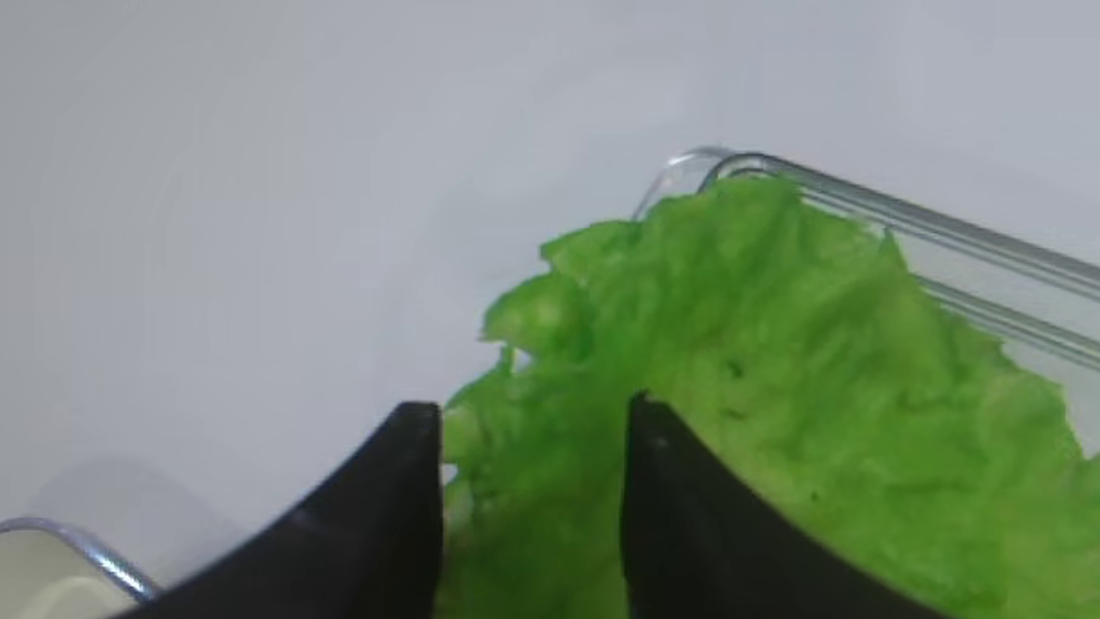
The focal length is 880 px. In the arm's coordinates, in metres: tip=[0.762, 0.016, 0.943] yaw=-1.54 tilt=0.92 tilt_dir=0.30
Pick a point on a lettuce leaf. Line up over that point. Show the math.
Lettuce leaf: pixel (883, 422)
Spot straight below the gripper: (533, 468)
Error right in the picture ~ 0.049 m
Error up in the picture ~ 0.019 m
Picture right, in the arm's axes = (cos(yaw), sin(yaw)) = (cos(-1.54), sin(-1.54)) = (0.031, -1.000)
Picture up, in the arm's axes = (-sin(yaw), cos(yaw)) = (1.000, 0.031)
Move = error right * picture right + error up * picture up = 0.049 * (0.031, -1.000) + 0.019 * (1.000, 0.031) = (0.021, -0.048) m
Goal = tip + move = (0.762, 0.016) + (0.021, -0.048) = (0.783, -0.032) m
Distance to move = sqrt(0.021**2 + (-0.048)**2) = 0.052 m
Lined up before the move (within 0.02 m)? 0.052 >= 0.02, so no
